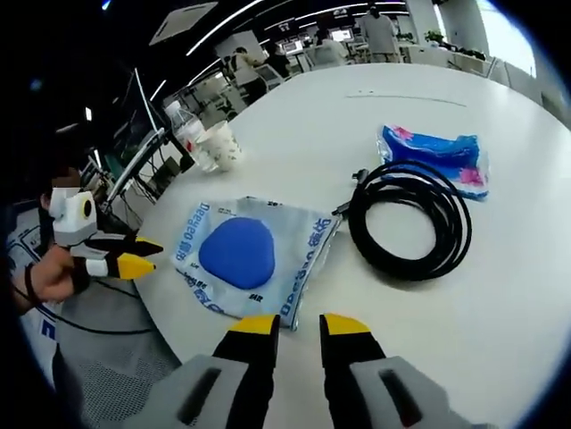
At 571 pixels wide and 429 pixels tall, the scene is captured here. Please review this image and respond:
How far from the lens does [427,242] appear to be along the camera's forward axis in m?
0.130

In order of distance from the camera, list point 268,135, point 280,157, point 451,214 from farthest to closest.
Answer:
point 268,135, point 280,157, point 451,214

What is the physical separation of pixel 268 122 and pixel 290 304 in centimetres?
42.8

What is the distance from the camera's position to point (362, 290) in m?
0.133

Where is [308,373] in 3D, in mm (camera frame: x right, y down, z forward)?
(10, 111, 108)

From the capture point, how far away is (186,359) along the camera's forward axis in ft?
0.469

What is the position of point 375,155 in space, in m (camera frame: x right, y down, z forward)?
(0.102, -0.087, 0.213)

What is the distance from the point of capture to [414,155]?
16.9 cm

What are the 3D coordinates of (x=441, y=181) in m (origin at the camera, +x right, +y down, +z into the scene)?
(0.154, -0.045, 0.150)

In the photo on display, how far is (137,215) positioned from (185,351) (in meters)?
1.567

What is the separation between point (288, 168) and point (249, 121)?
0.358 meters

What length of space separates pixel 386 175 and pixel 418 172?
0.034 m

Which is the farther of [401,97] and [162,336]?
[401,97]

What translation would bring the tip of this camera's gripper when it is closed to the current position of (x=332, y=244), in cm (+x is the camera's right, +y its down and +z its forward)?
(2.2, -3.7, 3.8)

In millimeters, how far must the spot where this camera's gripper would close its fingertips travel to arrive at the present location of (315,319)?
20

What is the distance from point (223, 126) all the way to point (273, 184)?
148 millimetres

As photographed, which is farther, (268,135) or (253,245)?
(268,135)

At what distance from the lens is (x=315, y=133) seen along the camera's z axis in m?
0.297

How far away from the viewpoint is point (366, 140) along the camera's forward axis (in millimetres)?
238

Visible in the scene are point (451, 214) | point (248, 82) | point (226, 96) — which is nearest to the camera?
point (451, 214)

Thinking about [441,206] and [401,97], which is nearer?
[441,206]

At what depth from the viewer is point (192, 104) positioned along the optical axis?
3606 mm

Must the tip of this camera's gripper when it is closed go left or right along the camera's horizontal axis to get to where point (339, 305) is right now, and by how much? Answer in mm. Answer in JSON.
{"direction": "right", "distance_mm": 23}

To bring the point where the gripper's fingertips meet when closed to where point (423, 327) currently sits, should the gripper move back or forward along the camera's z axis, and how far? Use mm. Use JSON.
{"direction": "back", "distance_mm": 31}

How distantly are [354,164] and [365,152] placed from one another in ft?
0.093

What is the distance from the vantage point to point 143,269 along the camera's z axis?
0.159 m

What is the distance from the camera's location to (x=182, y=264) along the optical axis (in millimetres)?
216
